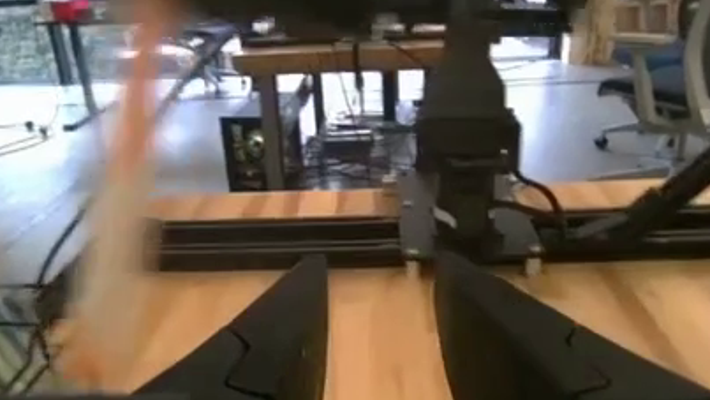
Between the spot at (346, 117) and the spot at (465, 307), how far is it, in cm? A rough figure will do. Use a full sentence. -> The spot at (465, 307) and the spot at (346, 117) are 322 cm apart.
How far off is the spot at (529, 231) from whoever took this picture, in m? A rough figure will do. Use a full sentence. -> Relative to the camera, the spot at (529, 231) sits at a depth of 0.53 m.
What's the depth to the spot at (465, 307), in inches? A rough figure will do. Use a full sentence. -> The depth of the spot at (465, 307) is 4 in.
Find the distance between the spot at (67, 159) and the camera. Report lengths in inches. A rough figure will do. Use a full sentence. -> The z-distance from the camera to the spot at (67, 159) is 137 in.
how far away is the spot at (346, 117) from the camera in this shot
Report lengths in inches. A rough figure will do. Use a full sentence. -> Measured from the camera, the spot at (346, 117) is 129 in away.
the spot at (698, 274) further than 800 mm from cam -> nope
